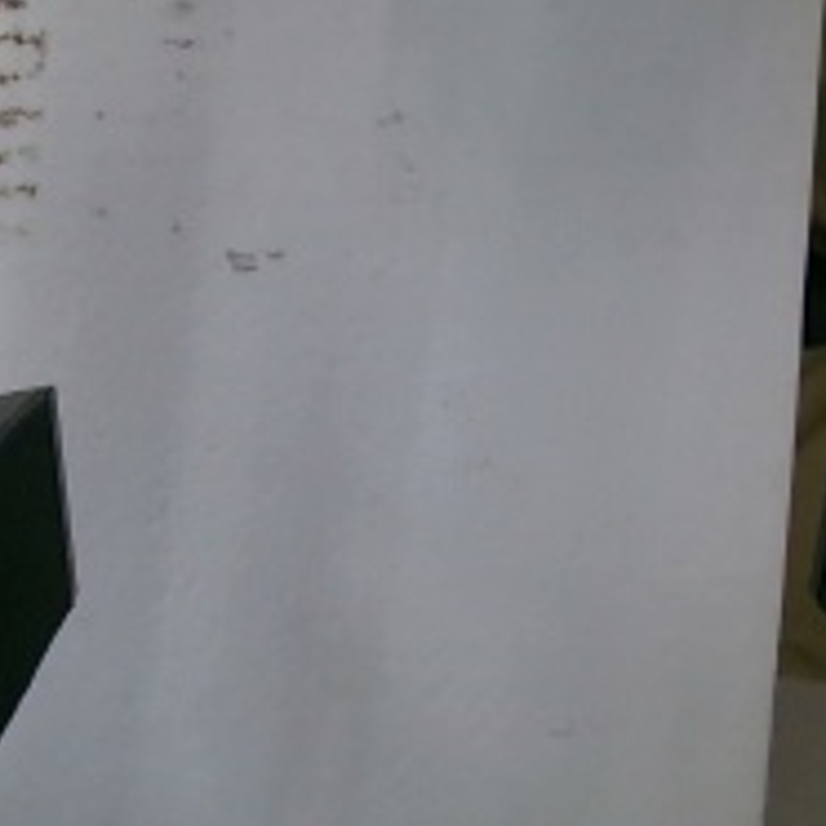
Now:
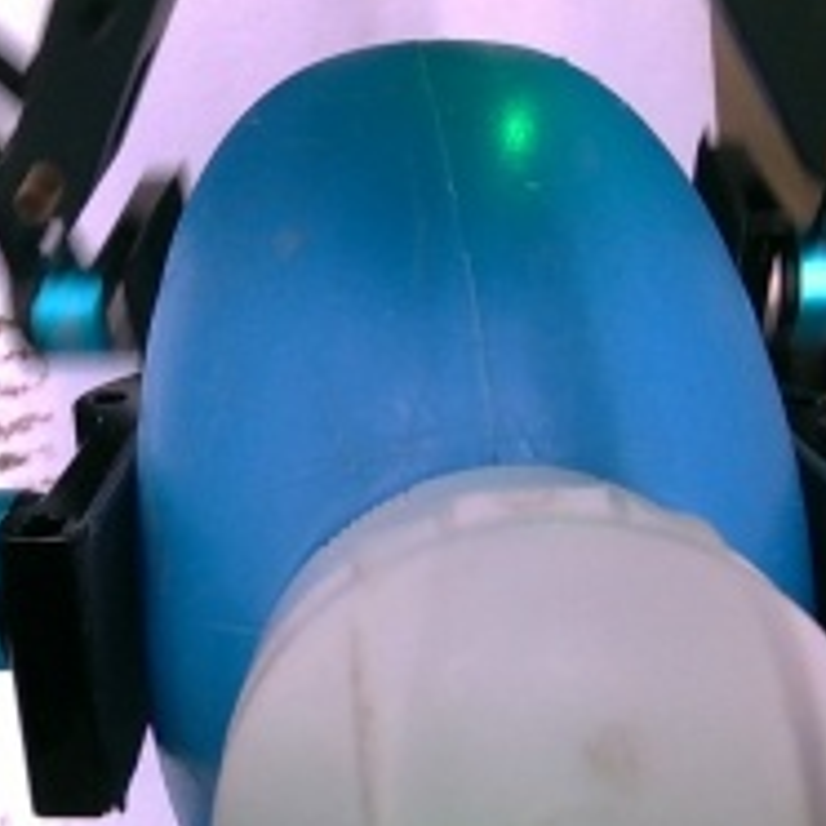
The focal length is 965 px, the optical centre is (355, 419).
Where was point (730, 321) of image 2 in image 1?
moved
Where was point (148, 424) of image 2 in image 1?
moved
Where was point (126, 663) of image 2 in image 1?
on the gripper
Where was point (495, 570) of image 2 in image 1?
out of view
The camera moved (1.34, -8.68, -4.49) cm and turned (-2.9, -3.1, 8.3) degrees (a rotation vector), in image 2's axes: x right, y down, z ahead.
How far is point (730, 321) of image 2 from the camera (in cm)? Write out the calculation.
Match in image 1: it moved, so can't triangulate
Depth by eye: about 8.9 cm
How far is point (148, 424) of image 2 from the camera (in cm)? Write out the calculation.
Match in image 1: it moved, so can't triangulate
Depth by eye: about 9.0 cm
